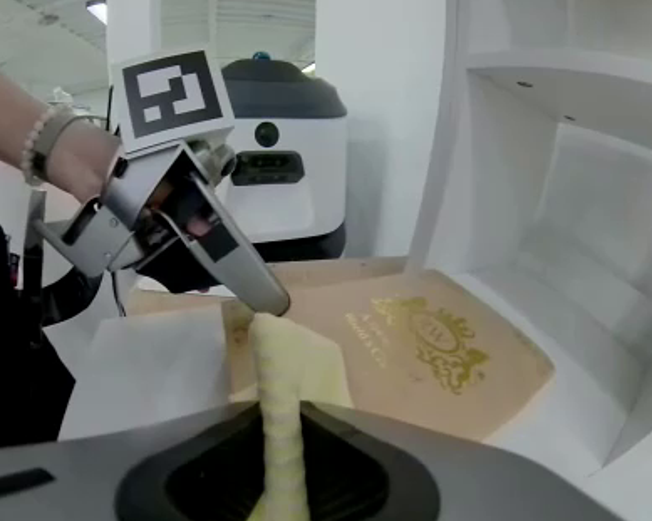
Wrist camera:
Estimate the real-world distance between the cloth located at 285,381 and the book located at 439,349. Report lengths in inches. Round it.
~5 inches
Please report the distance between the lens and the book located at 439,349. Report lengths in inches. Round it.
~6 inches
Find the distance between pixel 84,151 and pixel 465,101. Report lengths in inches. Round it.
~13 inches
Pixel 84,151 or the cloth located at 285,381, which one's closer?
the cloth located at 285,381
Which one's further back, pixel 150,292 or pixel 349,319?
pixel 150,292
Find the distance between pixel 349,319 and pixel 150,292. Report lengths in inches. Round it.
~14 inches
between pixel 302,84 and pixel 292,471 which is further from camera
pixel 302,84
please estimate depth for pixel 523,275
Report lengths in inches. Round it.
~14 inches
